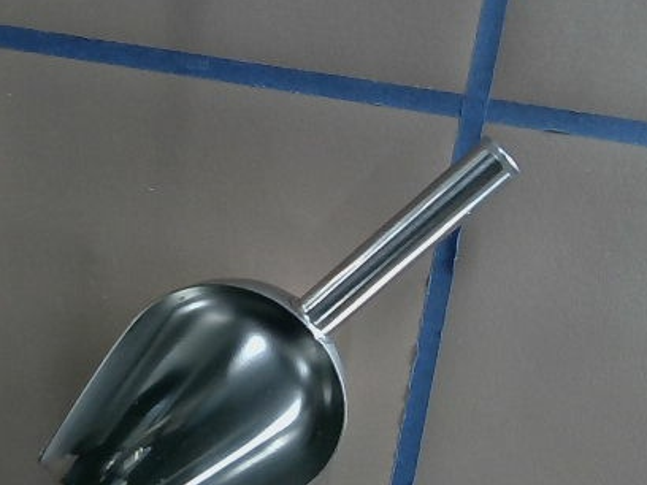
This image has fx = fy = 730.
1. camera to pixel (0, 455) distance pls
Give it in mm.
Approximately 334 mm.
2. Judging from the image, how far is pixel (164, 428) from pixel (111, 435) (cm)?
Approximately 2.5 cm.
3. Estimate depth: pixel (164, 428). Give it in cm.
Approximately 30.8 cm.
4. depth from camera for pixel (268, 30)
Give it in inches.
Approximately 12.7 in.
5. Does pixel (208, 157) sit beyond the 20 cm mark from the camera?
Yes.
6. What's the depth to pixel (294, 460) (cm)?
Approximately 29.9 cm.
